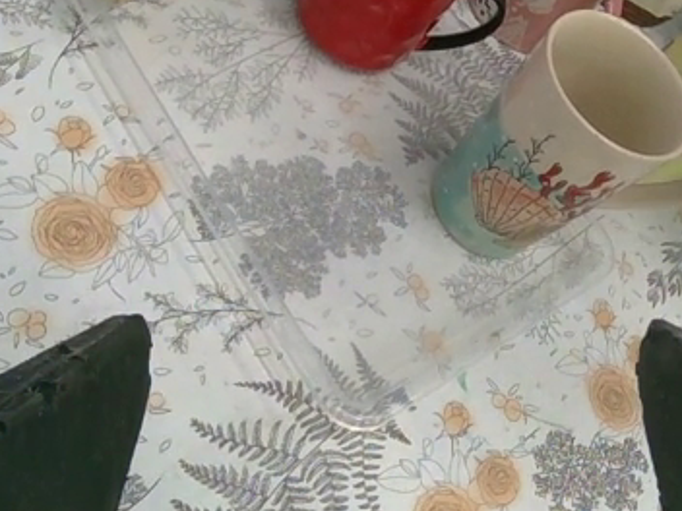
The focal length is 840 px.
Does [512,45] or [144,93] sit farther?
[512,45]

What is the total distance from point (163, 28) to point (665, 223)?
0.372 m

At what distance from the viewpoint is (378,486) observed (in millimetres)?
422

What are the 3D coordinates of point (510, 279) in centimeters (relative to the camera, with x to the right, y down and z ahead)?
(10.6, 1.5, 51.2)

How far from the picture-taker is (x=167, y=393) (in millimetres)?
400

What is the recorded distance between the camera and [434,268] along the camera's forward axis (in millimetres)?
492

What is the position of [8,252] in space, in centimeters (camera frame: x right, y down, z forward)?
(-15.4, -0.2, 39.8)

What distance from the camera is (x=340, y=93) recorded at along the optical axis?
20.52 inches

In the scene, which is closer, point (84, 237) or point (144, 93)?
point (84, 237)

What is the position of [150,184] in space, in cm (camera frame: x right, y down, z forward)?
(-9.9, -3.7, 44.2)

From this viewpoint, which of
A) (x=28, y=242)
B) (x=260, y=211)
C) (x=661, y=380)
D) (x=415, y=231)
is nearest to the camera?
(x=661, y=380)

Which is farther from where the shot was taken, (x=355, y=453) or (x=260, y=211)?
(x=260, y=211)

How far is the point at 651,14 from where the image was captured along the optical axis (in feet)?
2.216

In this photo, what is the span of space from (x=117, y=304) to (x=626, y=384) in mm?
310

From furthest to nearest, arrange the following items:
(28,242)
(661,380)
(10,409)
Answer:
(28,242)
(661,380)
(10,409)

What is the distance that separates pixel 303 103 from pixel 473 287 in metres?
0.151

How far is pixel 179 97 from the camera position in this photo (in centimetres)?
47.3

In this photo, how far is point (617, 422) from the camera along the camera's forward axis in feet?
1.634

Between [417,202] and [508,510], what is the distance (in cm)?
18.6

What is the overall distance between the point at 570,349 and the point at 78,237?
0.960ft

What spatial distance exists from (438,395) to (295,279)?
10.1cm

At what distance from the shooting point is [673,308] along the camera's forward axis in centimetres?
56.0

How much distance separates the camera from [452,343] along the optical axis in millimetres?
475
